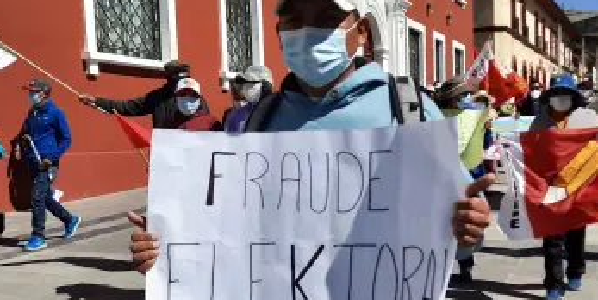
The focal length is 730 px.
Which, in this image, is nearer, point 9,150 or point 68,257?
point 68,257

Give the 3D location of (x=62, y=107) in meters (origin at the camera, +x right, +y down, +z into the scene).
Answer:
(-3.43, -0.61, 10.81)

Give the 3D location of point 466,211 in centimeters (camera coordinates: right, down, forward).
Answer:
(38, 14, 165)

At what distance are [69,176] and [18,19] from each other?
2321mm

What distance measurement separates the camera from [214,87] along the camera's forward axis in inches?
551

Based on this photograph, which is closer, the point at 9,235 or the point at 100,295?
the point at 100,295

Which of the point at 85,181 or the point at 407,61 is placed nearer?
the point at 85,181

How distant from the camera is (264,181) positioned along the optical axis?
1868 millimetres

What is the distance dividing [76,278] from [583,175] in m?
4.28

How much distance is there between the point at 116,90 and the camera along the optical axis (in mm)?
11596

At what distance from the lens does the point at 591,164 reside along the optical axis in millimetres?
4943

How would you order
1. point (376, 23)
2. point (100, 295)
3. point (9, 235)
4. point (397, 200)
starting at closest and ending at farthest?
point (397, 200) → point (100, 295) → point (9, 235) → point (376, 23)

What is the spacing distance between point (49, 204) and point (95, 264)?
1527 millimetres

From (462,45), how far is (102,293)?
2691cm

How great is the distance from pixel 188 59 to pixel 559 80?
335 inches

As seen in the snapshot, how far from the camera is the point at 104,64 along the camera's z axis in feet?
37.2

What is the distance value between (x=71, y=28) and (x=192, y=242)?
9.60 m

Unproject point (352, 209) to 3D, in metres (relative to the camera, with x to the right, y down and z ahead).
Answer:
(0.13, 0.15, 1.79)

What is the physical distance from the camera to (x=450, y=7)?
29.2 metres

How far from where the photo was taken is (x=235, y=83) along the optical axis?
659 centimetres

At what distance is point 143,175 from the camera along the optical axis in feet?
41.4

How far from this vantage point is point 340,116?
1939 mm

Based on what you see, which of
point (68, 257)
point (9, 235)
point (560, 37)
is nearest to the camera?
point (68, 257)
